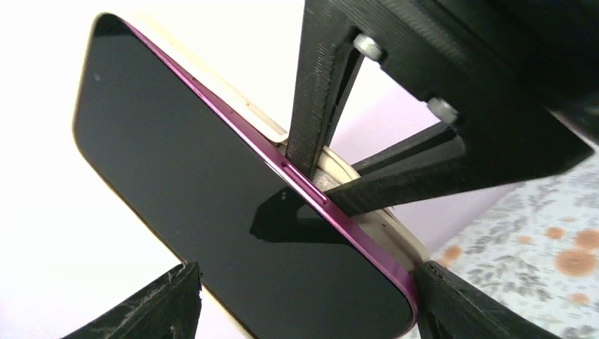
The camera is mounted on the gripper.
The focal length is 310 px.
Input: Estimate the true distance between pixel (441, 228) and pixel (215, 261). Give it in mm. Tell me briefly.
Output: Pixel (441, 228) and pixel (215, 261) are 510 mm apart.
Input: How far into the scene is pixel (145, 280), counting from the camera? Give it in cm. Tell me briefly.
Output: Pixel (145, 280) is at a depth of 44.7 cm.
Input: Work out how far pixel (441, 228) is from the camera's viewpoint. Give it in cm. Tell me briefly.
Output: Relative to the camera, pixel (441, 228) sits at a depth of 54.0 cm.
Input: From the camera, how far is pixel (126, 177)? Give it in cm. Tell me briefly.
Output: In camera coordinates, pixel (126, 177) has a depth of 12.7 cm.
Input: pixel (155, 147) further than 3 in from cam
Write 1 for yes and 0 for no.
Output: 1
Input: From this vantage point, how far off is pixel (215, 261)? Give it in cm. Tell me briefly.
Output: From where the picture was taken, pixel (215, 261) is about 12.2 cm away.
